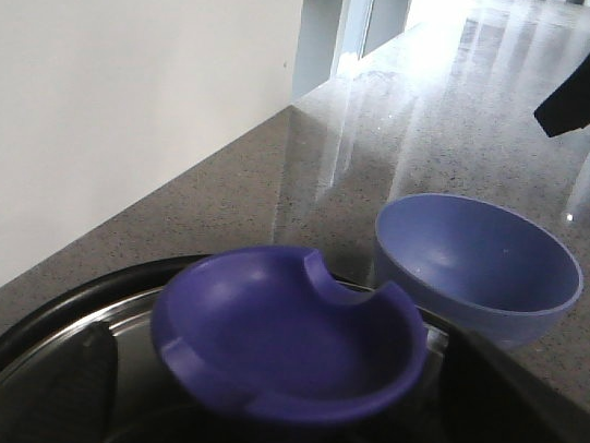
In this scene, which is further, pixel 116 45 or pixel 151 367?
pixel 116 45

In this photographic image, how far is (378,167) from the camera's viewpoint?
64.1 cm

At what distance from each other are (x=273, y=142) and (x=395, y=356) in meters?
0.549

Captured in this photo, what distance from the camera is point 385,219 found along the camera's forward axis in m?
0.438

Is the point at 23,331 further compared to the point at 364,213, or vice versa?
the point at 364,213

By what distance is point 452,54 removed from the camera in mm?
1140

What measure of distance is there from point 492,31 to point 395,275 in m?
1.219

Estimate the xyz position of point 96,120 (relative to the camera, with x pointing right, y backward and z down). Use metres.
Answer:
(-0.154, -0.413, -0.078)

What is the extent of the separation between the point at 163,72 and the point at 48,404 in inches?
16.78

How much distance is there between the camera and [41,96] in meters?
0.358

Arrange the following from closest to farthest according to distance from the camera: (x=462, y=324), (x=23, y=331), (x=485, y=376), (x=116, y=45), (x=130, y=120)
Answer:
(x=485, y=376) → (x=23, y=331) → (x=462, y=324) → (x=116, y=45) → (x=130, y=120)

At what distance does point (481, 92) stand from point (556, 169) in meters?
0.278

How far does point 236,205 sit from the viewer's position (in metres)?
0.522

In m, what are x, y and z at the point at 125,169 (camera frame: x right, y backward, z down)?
(-0.149, -0.471, -0.046)

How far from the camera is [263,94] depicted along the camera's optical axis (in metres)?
0.676

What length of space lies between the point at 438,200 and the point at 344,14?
1288 millimetres

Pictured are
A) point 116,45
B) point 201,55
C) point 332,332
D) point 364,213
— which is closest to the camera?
point 332,332

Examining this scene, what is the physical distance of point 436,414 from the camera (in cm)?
15.7

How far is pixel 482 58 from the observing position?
1.137 m

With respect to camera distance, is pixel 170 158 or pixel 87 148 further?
pixel 170 158

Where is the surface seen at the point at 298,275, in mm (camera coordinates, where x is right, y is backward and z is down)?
(1, -142, 14)

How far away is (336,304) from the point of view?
0.448 ft

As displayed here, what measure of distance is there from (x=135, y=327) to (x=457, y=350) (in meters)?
0.117
